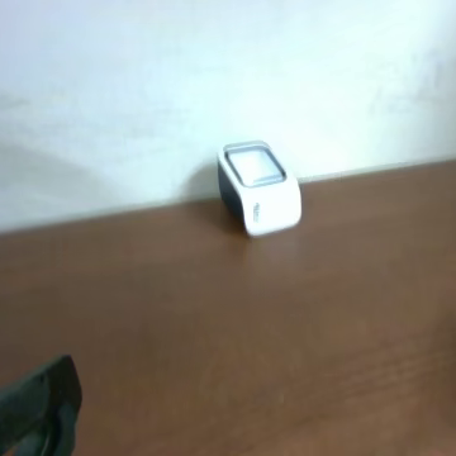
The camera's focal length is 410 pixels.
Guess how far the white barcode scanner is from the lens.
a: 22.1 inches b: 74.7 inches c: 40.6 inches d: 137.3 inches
a
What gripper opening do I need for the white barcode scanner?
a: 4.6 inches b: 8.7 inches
a
